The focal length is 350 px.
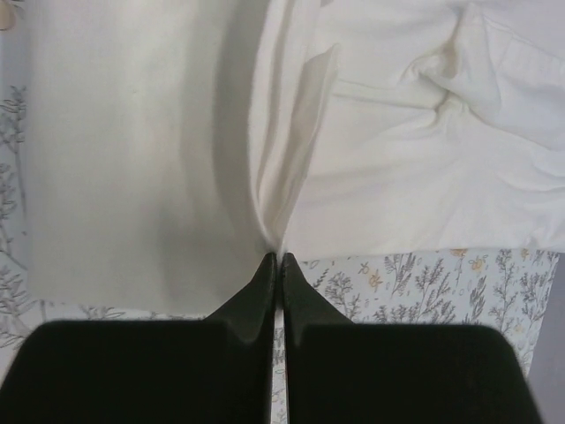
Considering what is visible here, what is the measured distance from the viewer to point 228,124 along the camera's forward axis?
7.28 inches

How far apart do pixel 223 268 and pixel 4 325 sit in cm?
11.2

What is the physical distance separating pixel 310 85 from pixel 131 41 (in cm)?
9.5

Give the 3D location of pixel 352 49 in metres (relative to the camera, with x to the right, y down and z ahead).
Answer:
(0.044, -0.106, 0.219)

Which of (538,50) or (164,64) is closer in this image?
(164,64)

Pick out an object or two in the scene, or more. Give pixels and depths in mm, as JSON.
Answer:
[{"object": "cream-white t-shirt", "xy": [132, 159], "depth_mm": 177}]

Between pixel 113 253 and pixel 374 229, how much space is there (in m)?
0.179

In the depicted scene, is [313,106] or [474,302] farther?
[474,302]

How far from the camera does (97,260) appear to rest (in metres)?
0.181

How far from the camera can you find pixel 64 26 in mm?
152

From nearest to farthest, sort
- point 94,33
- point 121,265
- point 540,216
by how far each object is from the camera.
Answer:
point 94,33
point 121,265
point 540,216

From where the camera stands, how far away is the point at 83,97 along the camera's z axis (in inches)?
6.35

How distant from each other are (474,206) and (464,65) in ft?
0.424

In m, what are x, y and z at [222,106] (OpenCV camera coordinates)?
(-0.032, -0.058, 0.185)

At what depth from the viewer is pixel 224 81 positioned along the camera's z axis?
0.602 feet

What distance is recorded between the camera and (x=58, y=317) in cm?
18.3

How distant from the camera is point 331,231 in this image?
24.7 cm

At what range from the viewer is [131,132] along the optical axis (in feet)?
0.569
